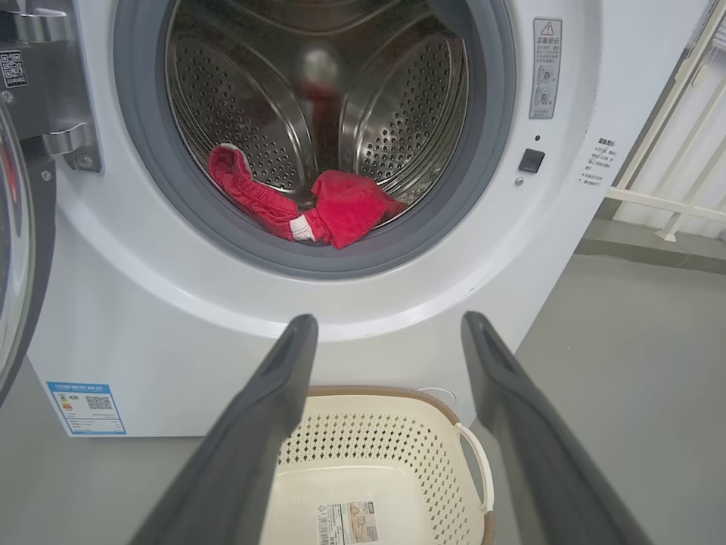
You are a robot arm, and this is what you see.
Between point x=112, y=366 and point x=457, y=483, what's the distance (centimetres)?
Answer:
approx 43.7 centimeters
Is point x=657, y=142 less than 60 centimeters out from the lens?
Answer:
no
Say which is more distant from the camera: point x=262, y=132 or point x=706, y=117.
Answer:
Point x=706, y=117 is the farther one.
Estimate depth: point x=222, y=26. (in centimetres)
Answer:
About 57.4 centimeters.
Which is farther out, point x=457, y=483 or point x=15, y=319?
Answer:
I think point x=457, y=483.
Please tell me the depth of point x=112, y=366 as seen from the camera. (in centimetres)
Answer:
Approximately 42.5 centimeters.
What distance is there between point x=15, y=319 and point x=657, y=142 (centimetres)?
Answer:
I get 182.1 centimeters.
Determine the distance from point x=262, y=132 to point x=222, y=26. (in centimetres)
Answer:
~15.9 centimeters
